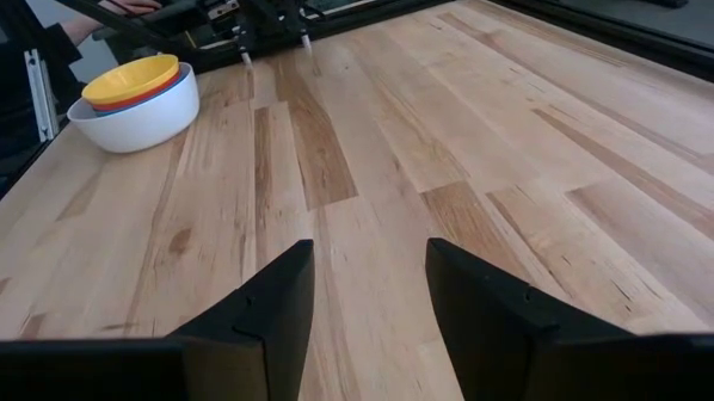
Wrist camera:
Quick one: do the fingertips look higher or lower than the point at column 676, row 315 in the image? higher
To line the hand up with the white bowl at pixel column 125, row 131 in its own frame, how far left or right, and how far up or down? 0.264 m left / 0.042 m down
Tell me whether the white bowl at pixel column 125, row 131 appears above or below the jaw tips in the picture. above
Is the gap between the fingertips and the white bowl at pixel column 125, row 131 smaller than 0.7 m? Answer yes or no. yes
